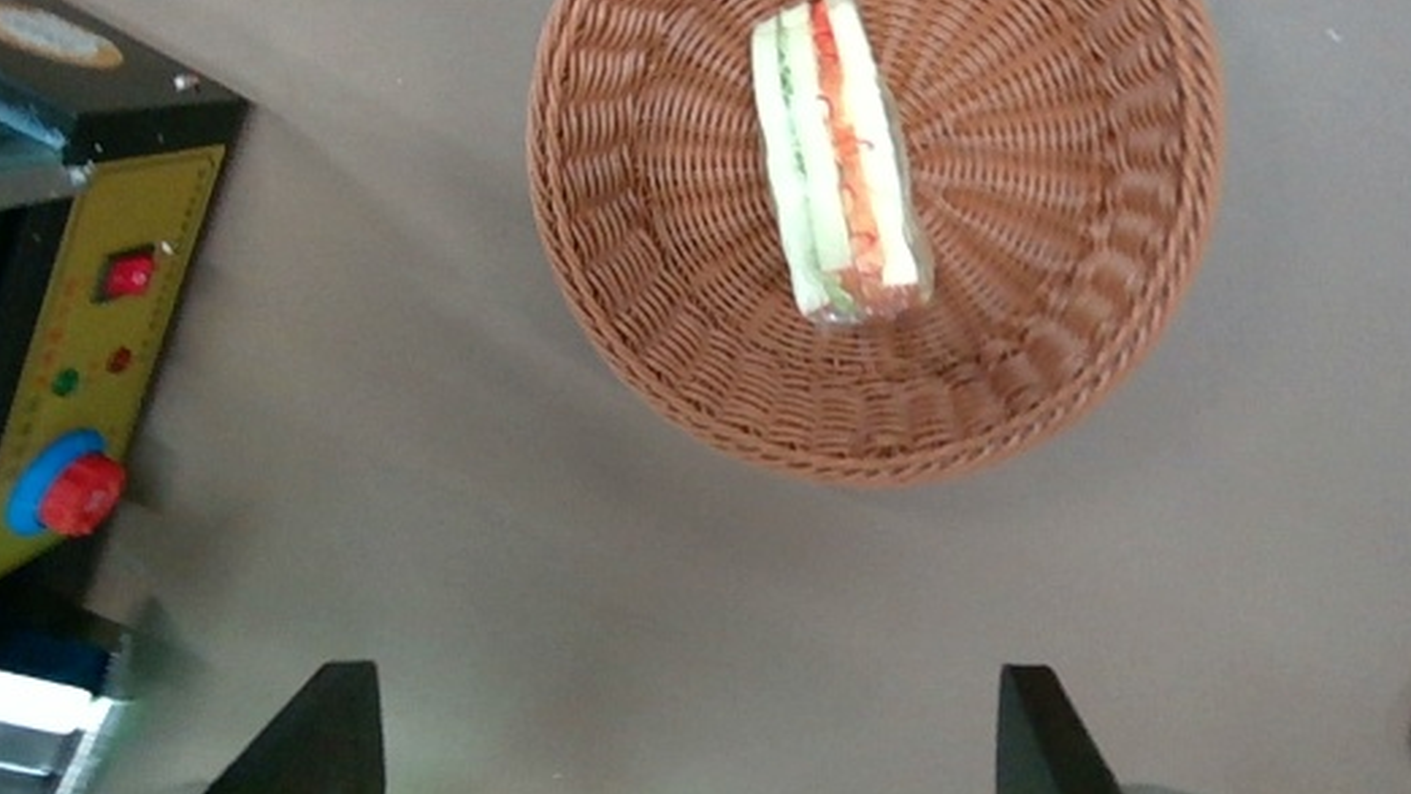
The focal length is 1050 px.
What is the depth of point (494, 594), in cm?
58.5
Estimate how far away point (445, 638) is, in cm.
59.6
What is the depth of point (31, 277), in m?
0.426
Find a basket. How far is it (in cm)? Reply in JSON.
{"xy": [1035, 23], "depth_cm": 45.9}
